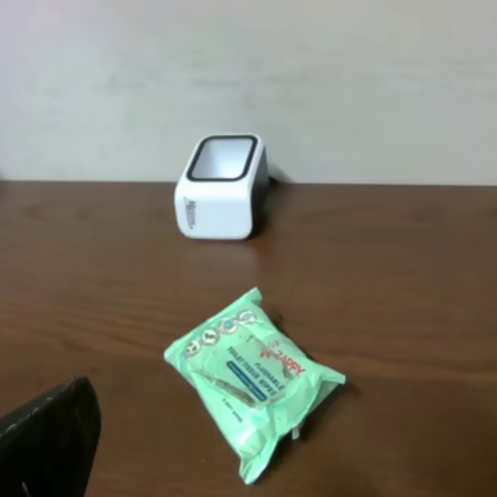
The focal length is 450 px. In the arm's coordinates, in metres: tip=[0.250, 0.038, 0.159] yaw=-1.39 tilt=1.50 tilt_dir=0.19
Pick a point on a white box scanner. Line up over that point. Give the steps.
White box scanner: at (225, 178)
Spot straight below the gripper: below the image
Offset right in the image ≈ -0.106 m
Offset up in the image ≈ 0.390 m
Image right, in the arm's axes = (cos(yaw), sin(yaw)) = (cos(-1.39), sin(-1.39)) = (0.180, -0.984)
Image up, in the arm's axes = (-sin(yaw), cos(yaw)) = (0.984, 0.180)
Move = offset right * image right + offset up * image up = -0.106 * (0.180, -0.984) + 0.390 * (0.984, 0.180) = (0.365, 0.175) m
New position = tip + move = (0.250, 0.038) + (0.365, 0.175) = (0.615, 0.213) m
Distance to move = sqrt(0.365^2 + 0.175^2) = 0.405 m
Already lined up (within 0.02 m)? 0.405 >= 0.02, so no
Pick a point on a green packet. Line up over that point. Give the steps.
Green packet: at (261, 385)
Spot straight below the gripper: below the image
Offset right in the image ≈ -0.043 m
Offset up in the image ≈ 0.135 m
Image right, in the arm's axes = (cos(yaw), sin(yaw)) = (cos(-1.39), sin(-1.39)) = (0.180, -0.984)
Image up, in the arm's axes = (-sin(yaw), cos(yaw)) = (0.984, 0.180)
Move = offset right * image right + offset up * image up = -0.043 * (0.180, -0.984) + 0.135 * (0.984, 0.180) = (0.125, 0.067) m
New position = tip + move = (0.250, 0.038) + (0.125, 0.067) = (0.375, 0.105) m
Distance to move = sqrt(0.125^2 + 0.067^2) = 0.142 m
Already lined up (within 0.02 m)? 0.142 >= 0.02, so no
